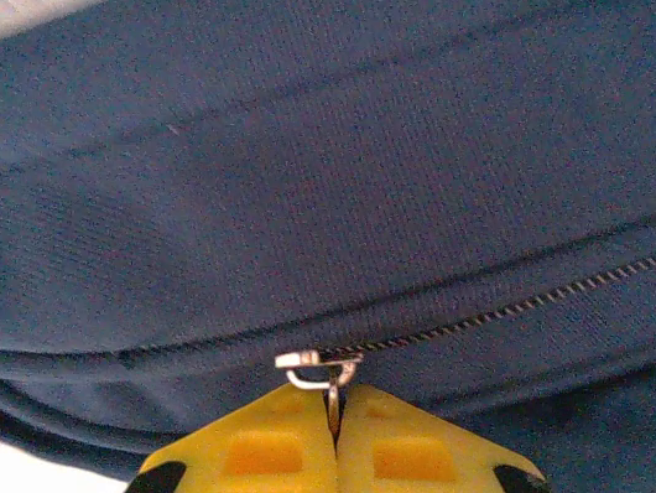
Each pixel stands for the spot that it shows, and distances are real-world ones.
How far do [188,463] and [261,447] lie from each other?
12mm

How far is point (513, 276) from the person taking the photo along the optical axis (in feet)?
0.382

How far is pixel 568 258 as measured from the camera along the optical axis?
117 millimetres

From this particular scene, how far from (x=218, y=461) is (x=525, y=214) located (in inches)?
3.35

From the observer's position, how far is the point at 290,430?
7.3 cm

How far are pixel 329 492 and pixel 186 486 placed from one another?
0.018m

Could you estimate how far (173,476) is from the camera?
62 millimetres

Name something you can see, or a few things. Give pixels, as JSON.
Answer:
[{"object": "bag", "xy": [334, 161]}]

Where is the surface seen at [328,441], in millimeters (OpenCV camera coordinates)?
(0, 28, 70)

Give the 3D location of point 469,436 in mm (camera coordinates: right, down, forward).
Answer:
(21, 28, 71)

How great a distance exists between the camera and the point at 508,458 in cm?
6.5

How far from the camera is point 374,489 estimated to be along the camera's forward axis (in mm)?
59

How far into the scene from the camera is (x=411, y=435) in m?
0.072

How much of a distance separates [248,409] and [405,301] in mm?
53

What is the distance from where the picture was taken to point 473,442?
0.227 feet
